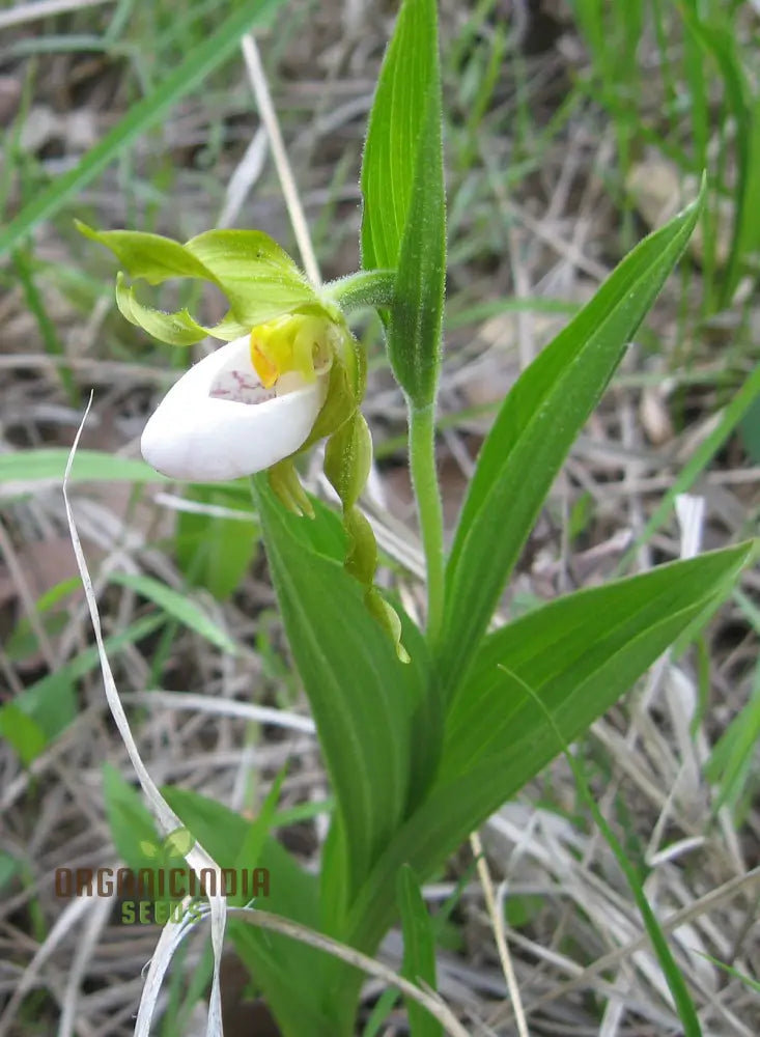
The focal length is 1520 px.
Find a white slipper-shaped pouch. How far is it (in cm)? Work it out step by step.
Position in the image: (229, 419)
Edge pixels: (140, 446), (327, 386)
Span in the image = √((327 - 140)² + (446 - 386)²) = 196 px
Real span ≈ 2.0 cm
Distance from the camera = focal length · real span / span in the image = 1520 · 2.0 / 196 = 15.5 cm
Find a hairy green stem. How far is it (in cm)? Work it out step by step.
Position in the image: (428, 507)
Edge pixels: (420, 408), (437, 640)
Span in the image = √((437 - 420)² + (640 - 408)²) = 233 px
Real span ≈ 2.7 cm
Distance from the camera = focal length · real span / span in the image = 1520 · 2.7 / 233 = 17.6 cm
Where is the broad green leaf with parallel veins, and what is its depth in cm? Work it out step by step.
Position in the image: (543, 436)
Edge pixels: (444, 672), (701, 195)
Span in the image = √((701 - 444)² + (672 - 195)²) = 542 px
Real span ≈ 6.3 cm
Distance from the camera = focal length · real span / span in the image = 1520 · 6.3 / 542 = 17.7 cm
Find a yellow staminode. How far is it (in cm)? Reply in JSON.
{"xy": [289, 347], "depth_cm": 16.6}
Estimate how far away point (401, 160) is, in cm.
16.3
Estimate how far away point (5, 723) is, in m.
0.227
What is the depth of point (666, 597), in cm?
17.7
